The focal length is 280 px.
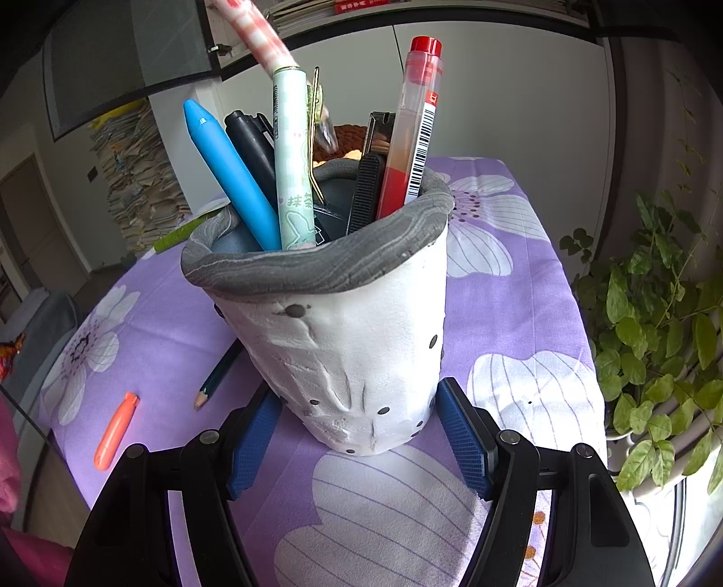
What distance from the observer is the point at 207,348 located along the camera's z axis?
177mm

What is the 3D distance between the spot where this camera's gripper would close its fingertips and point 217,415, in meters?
0.09

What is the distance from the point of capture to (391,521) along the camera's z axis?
0.09 metres

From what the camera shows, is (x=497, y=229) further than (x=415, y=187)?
Yes

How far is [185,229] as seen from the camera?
0.35 m

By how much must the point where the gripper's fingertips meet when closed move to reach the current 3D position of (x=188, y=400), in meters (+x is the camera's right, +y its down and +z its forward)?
(-0.110, 0.022, 0.017)

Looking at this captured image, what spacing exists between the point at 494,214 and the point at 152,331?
34.5 centimetres

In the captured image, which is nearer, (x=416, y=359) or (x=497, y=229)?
(x=416, y=359)

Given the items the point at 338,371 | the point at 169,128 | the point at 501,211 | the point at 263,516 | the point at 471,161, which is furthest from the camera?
the point at 169,128

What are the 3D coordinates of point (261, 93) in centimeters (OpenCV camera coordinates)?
(-25.9, -57.0, 54.3)

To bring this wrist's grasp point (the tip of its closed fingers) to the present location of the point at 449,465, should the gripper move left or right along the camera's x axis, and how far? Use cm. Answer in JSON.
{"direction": "right", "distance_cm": 3.6}

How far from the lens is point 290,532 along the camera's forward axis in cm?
8.6

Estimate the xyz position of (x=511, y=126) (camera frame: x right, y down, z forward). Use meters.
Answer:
(0.348, -0.418, 0.469)

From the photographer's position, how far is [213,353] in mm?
173

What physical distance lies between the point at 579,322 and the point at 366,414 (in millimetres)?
142

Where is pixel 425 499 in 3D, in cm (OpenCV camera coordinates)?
(2.6, 7.5, 8.9)

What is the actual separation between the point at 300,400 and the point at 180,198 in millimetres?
1178

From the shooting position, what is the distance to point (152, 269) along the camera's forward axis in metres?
0.32

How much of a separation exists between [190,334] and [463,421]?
0.20 metres

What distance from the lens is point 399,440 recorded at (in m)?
0.10

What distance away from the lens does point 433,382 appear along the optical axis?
3.75 inches

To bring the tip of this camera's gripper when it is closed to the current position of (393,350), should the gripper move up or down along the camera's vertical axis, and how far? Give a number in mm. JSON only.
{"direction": "up", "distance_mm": 26}

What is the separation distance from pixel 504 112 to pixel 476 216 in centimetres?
46.9

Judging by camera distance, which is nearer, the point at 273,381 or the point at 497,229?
the point at 273,381

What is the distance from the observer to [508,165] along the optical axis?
0.54m

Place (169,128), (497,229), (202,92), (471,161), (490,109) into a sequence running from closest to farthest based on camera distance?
(497,229)
(471,161)
(490,109)
(202,92)
(169,128)

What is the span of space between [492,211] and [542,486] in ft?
0.81
